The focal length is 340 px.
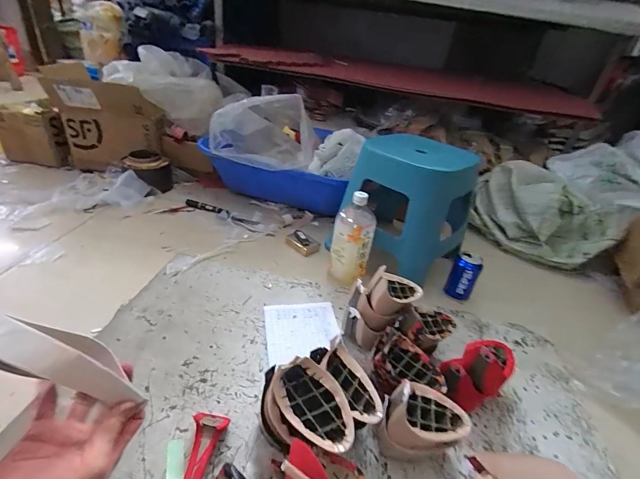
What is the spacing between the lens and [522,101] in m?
1.288

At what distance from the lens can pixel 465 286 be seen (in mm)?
806

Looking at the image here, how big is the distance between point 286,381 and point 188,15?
168.2cm

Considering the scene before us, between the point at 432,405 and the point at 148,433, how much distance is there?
1.367ft

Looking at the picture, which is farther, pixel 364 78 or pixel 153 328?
pixel 364 78

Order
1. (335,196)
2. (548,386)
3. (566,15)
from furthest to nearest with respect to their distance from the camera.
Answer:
(566,15), (335,196), (548,386)

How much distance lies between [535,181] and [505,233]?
20.0 cm

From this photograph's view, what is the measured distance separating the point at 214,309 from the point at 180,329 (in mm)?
77

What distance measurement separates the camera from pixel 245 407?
0.540 m

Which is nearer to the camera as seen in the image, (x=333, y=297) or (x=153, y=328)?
(x=153, y=328)

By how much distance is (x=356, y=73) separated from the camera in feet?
4.643

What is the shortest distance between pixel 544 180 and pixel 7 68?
114.27 inches

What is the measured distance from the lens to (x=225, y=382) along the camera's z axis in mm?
572

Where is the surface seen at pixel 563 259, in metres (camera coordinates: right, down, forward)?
(0.734, 0.062, 1.013)

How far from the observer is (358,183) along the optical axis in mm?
924

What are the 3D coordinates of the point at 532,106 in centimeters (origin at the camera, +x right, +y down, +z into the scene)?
(80.9, -50.9, 128.2)

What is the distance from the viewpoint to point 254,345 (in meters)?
0.645

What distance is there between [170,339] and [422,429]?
463 millimetres

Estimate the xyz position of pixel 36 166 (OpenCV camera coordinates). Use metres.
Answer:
(-0.990, -0.257, 1.173)

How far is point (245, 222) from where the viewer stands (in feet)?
3.321

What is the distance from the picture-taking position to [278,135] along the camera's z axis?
44.90 inches

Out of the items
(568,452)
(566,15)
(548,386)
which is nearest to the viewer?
(568,452)

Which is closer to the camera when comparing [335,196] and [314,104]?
[335,196]
